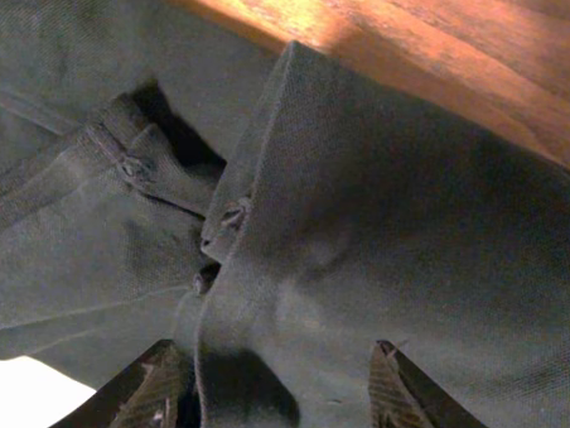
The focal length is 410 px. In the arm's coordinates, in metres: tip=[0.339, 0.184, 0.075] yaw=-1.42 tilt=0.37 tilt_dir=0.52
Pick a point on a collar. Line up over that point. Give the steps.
Collar: pixel (241, 250)
Spot straight below the gripper: (297, 301)
Gap right in the image ≈ -0.019 m
Gap up in the image ≈ 0.021 m
Image right, in the arm's axes = (cos(yaw), sin(yaw)) = (cos(-1.42), sin(-1.42)) = (0.150, -0.989)
Image up, in the arm's axes = (-sin(yaw), cos(yaw)) = (0.989, 0.150)
Move = gap right × image right + gap up × image up = -0.019 × (0.150, -0.989) + 0.021 × (0.989, 0.150) = (0.018, 0.022) m
Target = tip + move = (0.339, 0.184) + (0.018, 0.022) = (0.357, 0.206) m
Length of the move = √(0.018² + 0.022²) = 0.028 m
Lined up before the move (within 0.02 m)? 0.028 ≥ 0.02, so no
